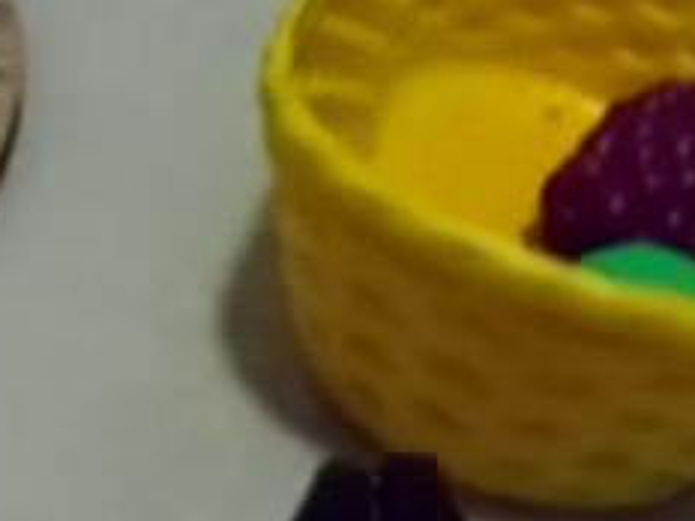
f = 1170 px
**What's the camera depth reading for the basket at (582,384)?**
268 millimeters

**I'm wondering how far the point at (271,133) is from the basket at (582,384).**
93 millimeters

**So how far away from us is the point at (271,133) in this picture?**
266 millimeters

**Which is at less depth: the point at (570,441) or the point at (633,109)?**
the point at (570,441)

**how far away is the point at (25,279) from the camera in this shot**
356 millimeters

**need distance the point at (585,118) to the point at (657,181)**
92 millimeters

